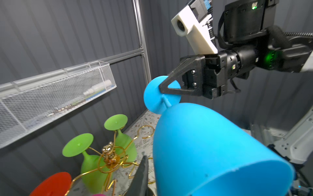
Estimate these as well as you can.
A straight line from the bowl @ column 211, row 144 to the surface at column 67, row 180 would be 306 mm long.
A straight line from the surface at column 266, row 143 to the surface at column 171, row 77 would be 697 mm long.
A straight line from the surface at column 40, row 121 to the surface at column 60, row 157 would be 250 mm long.
